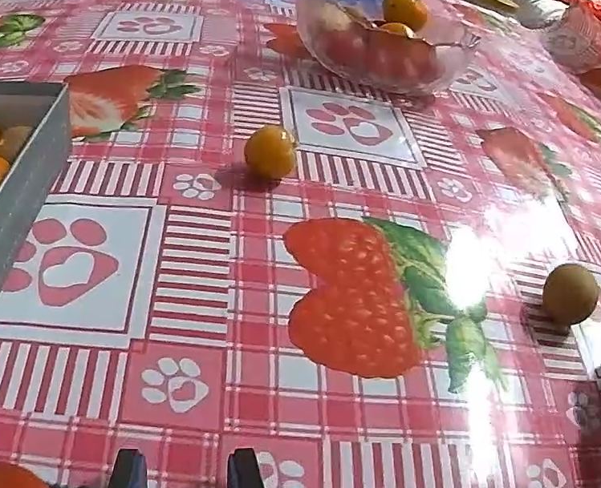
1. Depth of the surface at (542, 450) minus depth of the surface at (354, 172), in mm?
roughly -87 millimeters
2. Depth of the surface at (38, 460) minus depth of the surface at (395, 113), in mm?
roughly -190 millimeters
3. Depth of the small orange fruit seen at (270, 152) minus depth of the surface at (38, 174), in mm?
roughly 42 millimeters
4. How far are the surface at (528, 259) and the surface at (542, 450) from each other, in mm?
roughly 102 millimeters
